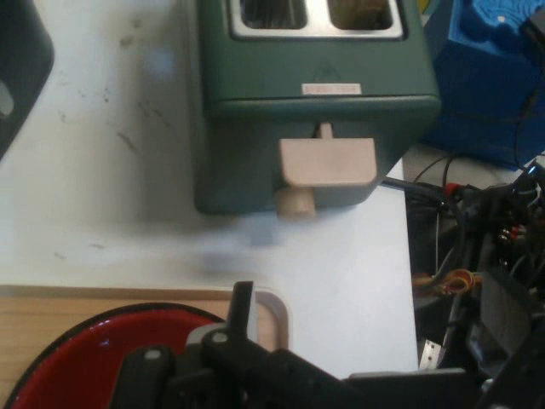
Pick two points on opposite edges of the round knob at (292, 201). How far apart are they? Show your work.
True size ≈ 2.6 cm
Opposite edges: (275, 203), (314, 199)
Apparent size = sqrt((314 - 275)^2 + (203 - 199)^2) = 39 px
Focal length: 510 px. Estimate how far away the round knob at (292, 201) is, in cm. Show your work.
Distance = focal length * true size / apparent size = 510 * 2.6 / 39 = 34.0 cm
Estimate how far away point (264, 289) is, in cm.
35.7
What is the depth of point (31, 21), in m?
0.36
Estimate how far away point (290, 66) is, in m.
0.26
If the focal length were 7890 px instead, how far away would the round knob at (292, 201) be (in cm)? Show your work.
Distance = focal length * true size / apparent size = 7890 * 2.6 / 39 = 526.0 cm
